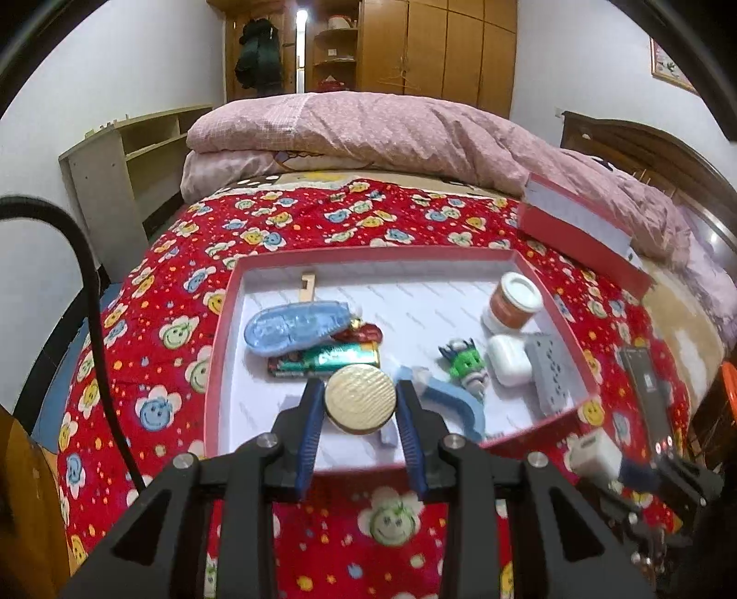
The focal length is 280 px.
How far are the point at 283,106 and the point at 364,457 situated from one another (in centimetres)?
80.7

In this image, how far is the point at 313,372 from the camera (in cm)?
18.9

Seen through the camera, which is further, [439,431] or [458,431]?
[458,431]

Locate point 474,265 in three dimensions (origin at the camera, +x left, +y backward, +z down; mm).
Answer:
(-120, -268, -50)

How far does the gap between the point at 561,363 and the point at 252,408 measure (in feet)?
0.810

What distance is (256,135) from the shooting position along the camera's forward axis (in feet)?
1.802

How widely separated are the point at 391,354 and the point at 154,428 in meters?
0.188

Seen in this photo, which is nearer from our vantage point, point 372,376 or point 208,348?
point 372,376

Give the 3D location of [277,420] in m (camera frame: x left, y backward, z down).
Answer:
(0.028, -0.091, 0.037)

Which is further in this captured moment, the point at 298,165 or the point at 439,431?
the point at 298,165

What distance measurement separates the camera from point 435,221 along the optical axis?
0.389m

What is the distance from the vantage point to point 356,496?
0.143 m

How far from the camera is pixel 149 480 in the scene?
0.128 m

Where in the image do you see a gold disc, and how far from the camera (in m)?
[360, 400], 0.114 m

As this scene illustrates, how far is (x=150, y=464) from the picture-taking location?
13.5 centimetres

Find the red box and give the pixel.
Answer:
(221, 323)

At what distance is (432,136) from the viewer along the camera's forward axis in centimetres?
58.8

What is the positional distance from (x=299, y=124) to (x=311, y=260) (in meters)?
0.525

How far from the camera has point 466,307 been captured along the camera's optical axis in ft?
0.808
